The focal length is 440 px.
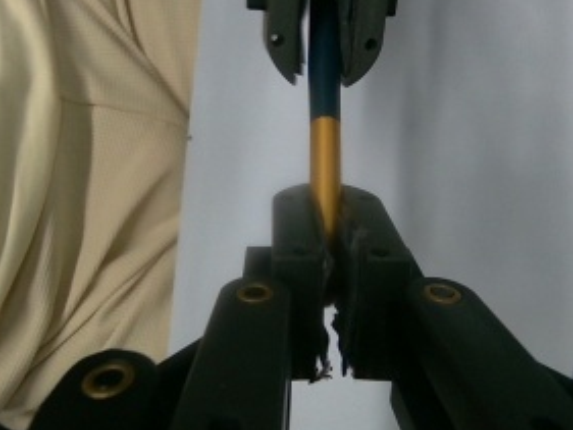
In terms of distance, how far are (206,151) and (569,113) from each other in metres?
0.191

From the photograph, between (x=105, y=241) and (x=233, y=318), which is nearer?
(x=233, y=318)

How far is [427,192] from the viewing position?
9.09 inches

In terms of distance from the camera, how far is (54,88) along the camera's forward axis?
9.96 inches

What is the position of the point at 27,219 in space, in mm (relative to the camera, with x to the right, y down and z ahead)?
(-147, 2, 247)

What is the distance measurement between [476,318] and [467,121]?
0.627 ft

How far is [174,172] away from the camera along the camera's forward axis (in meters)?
0.293

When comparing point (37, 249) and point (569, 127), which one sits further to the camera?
point (37, 249)

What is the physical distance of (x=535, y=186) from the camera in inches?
8.93

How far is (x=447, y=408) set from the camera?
5.7 centimetres

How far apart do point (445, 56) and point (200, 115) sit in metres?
0.137

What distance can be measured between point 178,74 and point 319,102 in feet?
0.741

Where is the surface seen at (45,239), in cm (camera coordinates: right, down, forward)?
(-14.4, 1.5, 26.3)

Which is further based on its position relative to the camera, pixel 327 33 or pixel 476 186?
pixel 476 186

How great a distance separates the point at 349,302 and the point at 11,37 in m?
0.259

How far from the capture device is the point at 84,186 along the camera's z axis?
0.927 ft

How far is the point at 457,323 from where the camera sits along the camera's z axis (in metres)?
0.065

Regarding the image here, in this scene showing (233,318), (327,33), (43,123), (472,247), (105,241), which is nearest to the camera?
(233,318)

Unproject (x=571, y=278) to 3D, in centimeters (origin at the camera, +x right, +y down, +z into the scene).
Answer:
(14.1, 3.1, 22.1)

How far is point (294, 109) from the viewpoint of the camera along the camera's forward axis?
240mm

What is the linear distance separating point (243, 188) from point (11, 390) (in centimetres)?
19.4

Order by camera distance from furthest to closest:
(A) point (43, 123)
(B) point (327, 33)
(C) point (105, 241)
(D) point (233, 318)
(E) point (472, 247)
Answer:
(C) point (105, 241)
(A) point (43, 123)
(E) point (472, 247)
(B) point (327, 33)
(D) point (233, 318)

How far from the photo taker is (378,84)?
0.238 metres
